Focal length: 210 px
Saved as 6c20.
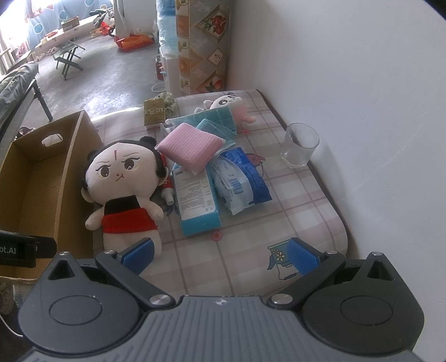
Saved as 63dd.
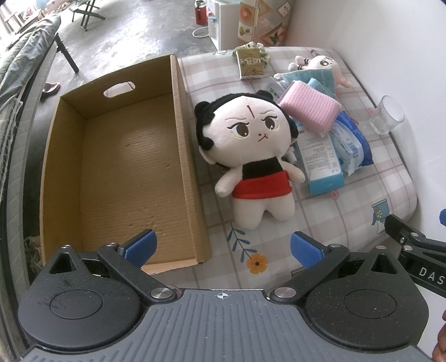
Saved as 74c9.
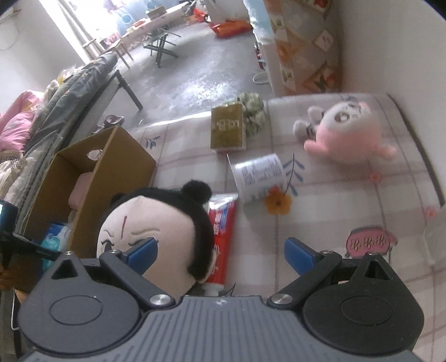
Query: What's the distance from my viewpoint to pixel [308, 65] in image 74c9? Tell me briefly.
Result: Somewhere near 48.8 cm.
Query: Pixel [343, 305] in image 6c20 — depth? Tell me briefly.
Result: 4.7 cm from the camera.
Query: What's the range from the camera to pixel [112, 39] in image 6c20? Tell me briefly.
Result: Approximately 200.7 cm.
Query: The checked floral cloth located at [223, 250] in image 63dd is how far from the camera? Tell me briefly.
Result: 34.3 cm from the camera.
